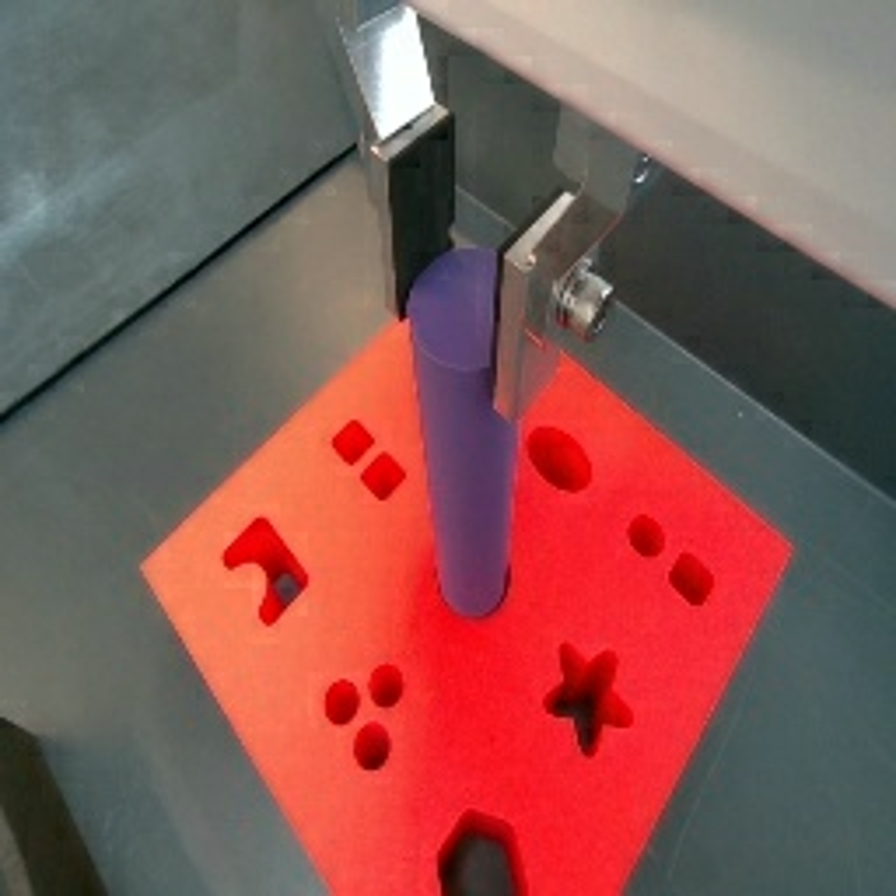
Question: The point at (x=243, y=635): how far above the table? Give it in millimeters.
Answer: 49

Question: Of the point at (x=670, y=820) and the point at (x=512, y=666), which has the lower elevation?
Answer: point at (x=670, y=820)

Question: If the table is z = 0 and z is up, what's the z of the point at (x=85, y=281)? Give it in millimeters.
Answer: 26

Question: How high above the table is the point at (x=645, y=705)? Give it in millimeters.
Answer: 49

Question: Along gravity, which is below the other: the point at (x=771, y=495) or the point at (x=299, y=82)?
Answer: point at (x=771, y=495)

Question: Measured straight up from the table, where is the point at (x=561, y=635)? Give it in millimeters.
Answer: 49

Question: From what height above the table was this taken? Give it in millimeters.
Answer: 290

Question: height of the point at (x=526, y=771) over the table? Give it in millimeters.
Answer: 49

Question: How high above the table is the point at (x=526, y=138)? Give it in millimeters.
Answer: 55

